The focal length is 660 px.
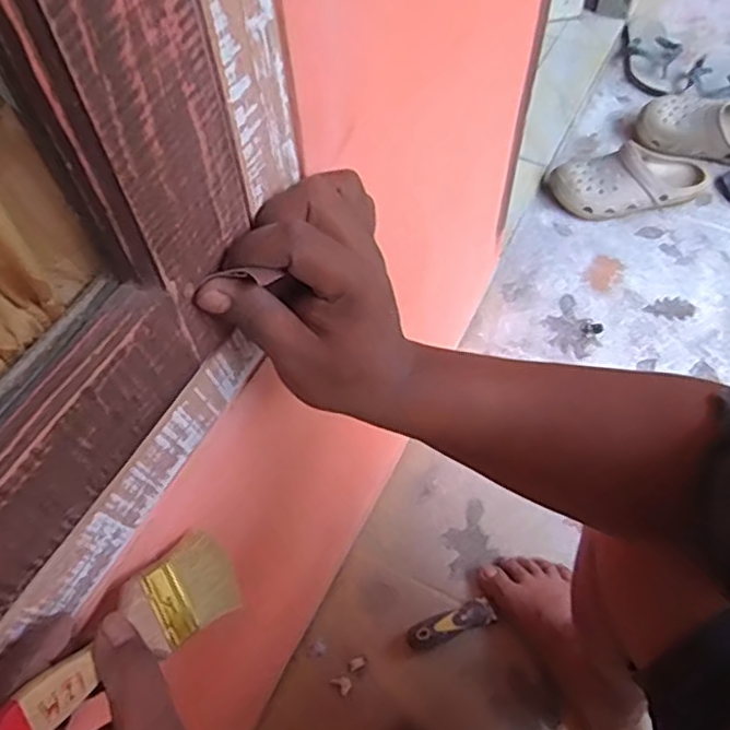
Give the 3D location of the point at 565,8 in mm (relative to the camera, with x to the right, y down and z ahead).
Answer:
(443, -788, 1467)

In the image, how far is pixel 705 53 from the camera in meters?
1.418

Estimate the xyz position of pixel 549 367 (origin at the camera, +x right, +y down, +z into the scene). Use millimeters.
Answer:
(112, 2, 403)

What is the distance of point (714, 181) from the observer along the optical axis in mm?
1213

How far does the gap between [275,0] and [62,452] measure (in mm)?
209

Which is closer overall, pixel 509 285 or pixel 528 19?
pixel 528 19

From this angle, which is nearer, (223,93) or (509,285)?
(223,93)

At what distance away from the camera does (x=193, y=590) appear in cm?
36.6

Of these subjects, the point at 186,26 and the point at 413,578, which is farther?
the point at 413,578

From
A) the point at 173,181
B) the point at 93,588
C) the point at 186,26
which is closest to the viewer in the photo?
the point at 186,26

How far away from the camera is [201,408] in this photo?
0.365m

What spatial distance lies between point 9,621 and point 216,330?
0.161 meters

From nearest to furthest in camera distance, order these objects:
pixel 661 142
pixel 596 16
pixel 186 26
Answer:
pixel 186 26 → pixel 661 142 → pixel 596 16

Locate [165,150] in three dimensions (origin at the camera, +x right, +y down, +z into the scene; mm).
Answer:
(-77, -83, 258)

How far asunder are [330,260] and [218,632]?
640 mm

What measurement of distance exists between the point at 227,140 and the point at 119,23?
0.265 ft

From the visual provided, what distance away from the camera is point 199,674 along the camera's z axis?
0.784 metres

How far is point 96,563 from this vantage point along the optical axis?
1.087 feet

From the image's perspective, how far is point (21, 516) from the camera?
26.7 cm

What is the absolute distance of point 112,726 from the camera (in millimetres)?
288

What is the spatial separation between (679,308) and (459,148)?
49.0 centimetres

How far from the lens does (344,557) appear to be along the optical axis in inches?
35.14

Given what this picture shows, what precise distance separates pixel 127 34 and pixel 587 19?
1537 mm
